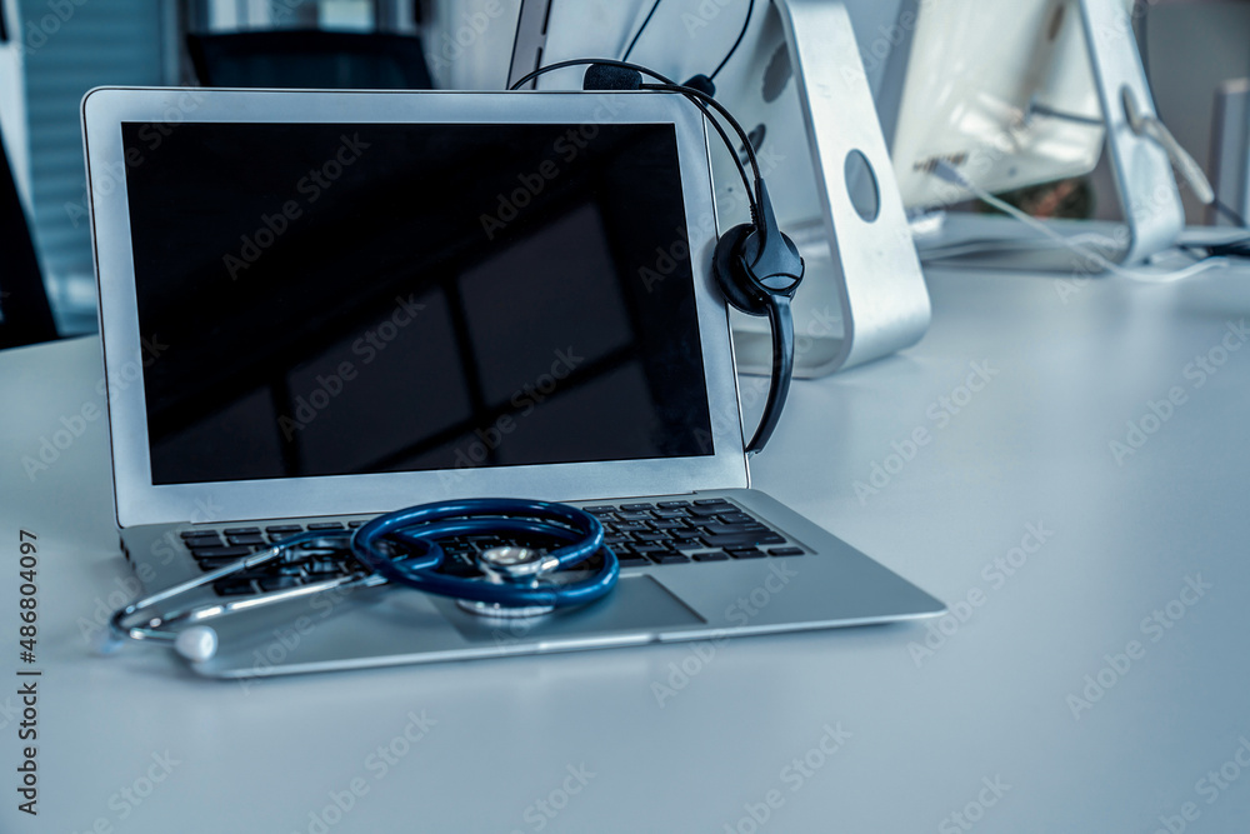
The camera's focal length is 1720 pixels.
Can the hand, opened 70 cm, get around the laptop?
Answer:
yes
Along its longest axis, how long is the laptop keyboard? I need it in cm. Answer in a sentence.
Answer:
End to end, the laptop keyboard spans about 27.6 cm.
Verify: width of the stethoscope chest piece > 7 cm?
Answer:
no
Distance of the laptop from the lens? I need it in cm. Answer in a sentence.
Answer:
In this image, the depth of the laptop is roughly 87.0 cm.
